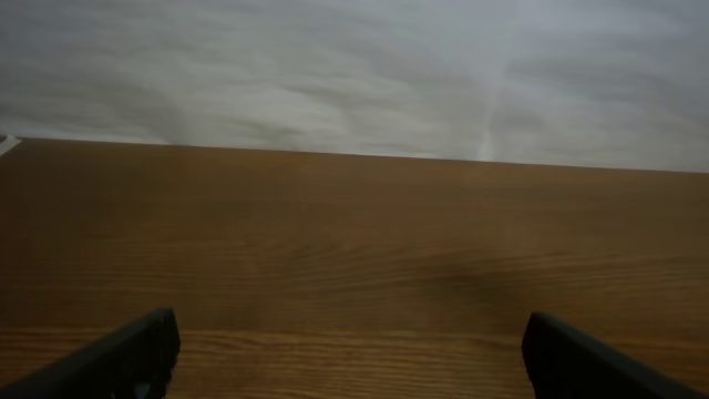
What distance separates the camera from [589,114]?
592mm

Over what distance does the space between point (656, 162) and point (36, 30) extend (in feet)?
3.37

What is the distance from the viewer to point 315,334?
0.30 m

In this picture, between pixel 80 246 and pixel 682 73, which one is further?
pixel 682 73

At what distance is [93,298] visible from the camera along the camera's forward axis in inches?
12.52

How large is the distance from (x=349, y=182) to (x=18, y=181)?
45.3cm

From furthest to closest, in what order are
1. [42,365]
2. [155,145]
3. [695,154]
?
[695,154] → [155,145] → [42,365]

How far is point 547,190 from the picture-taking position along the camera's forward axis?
0.57m

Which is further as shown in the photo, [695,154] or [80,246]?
[695,154]

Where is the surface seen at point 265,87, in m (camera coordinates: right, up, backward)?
(-0.125, 0.175, -0.554)

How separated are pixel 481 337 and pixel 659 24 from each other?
1.775 feet

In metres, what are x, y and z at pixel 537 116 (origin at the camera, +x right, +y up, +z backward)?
(0.317, 0.139, -0.593)

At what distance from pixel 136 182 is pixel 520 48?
58.9 centimetres

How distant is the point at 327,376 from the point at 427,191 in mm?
334

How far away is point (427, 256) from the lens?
15.76 inches

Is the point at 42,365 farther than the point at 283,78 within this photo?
No

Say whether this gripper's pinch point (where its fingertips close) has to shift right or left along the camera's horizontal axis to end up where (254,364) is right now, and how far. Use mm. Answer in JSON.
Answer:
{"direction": "left", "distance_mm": 71}

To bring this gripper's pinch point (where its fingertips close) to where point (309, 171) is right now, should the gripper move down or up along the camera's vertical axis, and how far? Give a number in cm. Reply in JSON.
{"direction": "up", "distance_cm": 8.2}

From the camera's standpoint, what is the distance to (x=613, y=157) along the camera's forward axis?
64.0cm

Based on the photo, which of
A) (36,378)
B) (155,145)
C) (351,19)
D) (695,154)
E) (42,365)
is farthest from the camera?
(695,154)

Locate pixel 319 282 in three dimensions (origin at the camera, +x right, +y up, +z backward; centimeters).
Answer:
(-2.7, -8.1, -35.6)

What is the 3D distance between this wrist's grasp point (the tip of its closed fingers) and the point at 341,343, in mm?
215

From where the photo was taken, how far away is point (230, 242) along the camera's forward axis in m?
0.40

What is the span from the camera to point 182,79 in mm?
542

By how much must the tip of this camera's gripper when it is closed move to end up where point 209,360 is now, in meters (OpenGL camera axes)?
(-0.105, -0.087, -0.178)

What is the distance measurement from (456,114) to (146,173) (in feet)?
1.61

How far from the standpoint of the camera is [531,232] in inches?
18.00
